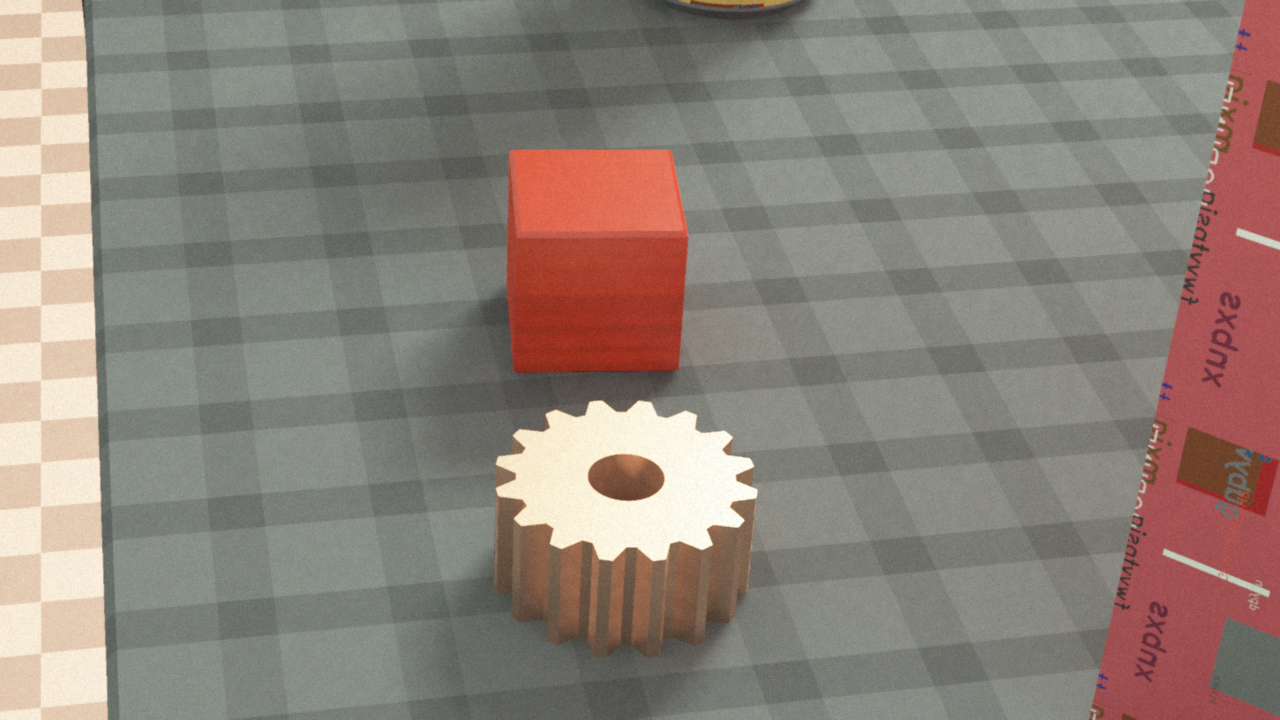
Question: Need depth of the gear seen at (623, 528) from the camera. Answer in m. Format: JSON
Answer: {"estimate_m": 0.389}

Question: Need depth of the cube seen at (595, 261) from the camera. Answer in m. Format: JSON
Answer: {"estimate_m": 0.447}

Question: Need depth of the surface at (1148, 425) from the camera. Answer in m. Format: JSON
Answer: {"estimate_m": 0.457}

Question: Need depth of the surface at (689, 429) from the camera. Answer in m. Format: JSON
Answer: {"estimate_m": 0.413}

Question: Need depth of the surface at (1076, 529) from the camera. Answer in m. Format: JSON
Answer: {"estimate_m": 0.429}

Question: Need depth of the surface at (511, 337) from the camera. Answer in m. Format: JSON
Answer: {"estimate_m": 0.466}

